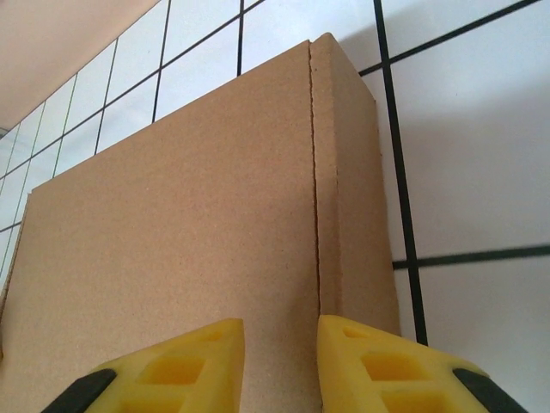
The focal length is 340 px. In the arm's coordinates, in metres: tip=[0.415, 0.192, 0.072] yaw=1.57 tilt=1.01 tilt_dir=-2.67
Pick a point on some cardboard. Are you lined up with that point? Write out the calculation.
Cardboard: at (241, 206)
Going straight down, the gripper lands at: (311, 336)
Offset right in the image ≈ -0.027 m
Offset up in the image ≈ 0.050 m
Image right, in the arm's axes = (cos(yaw), sin(yaw)) = (cos(1.57), sin(1.57)) = (0.001, 1.000)
Image up, in the arm's axes = (-sin(yaw), cos(yaw)) = (-1.000, 0.001)
Move = offset right × image right + offset up × image up = -0.027 × (0.001, 1.000) + 0.050 × (-1.000, 0.001) = (-0.050, -0.027) m
New position = tip + move = (0.415, 0.192) + (-0.050, -0.027) = (0.365, 0.165) m
Length of the move = √((-0.050)² + (-0.027)²) = 0.057 m
Lined up (within 0.02 m)? 0.057 ≥ 0.02, so no
